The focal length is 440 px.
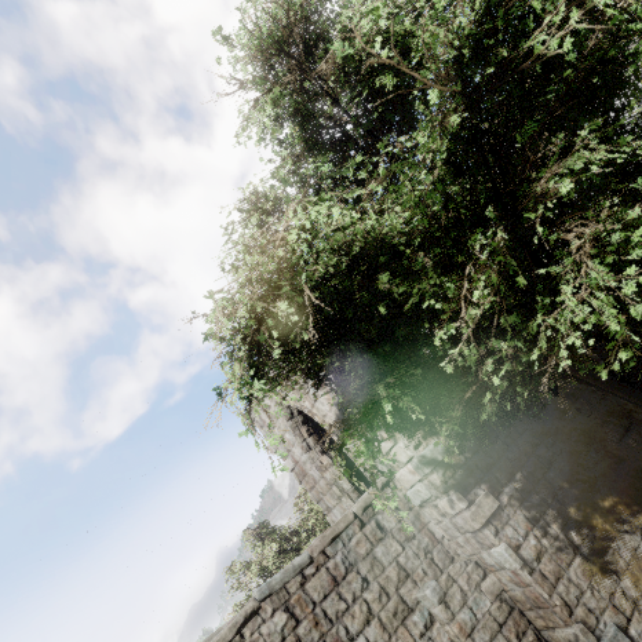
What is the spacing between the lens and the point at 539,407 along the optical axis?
1013 cm

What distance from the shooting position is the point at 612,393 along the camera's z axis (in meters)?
7.24

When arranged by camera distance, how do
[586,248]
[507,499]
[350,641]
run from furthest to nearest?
[507,499] → [350,641] → [586,248]

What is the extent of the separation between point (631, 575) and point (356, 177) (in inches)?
349

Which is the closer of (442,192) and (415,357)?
(442,192)

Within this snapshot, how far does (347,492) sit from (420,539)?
3126 millimetres

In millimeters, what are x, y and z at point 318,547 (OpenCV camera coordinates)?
(-37, 4413, 8293)

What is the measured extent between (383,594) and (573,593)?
3369 mm

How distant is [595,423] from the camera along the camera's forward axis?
10216 millimetres

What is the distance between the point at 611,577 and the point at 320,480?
23.1 ft

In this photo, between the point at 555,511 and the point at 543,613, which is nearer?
the point at 543,613

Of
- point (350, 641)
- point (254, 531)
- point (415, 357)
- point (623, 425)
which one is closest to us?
point (415, 357)

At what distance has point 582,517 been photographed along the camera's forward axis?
8620 millimetres

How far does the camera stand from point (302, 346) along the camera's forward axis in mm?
5549

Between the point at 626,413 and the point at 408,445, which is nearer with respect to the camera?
the point at 408,445

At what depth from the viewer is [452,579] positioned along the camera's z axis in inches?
321

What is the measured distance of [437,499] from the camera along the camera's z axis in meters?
8.67

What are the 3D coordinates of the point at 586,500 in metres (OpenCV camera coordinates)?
(5.42, 3.71, 8.88)

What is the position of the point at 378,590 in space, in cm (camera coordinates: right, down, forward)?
(109, 513, 809)

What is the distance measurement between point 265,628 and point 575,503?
6.48 meters

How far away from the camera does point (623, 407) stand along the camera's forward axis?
10.8 metres

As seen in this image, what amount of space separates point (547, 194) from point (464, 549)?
747 centimetres

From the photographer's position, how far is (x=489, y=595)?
811cm
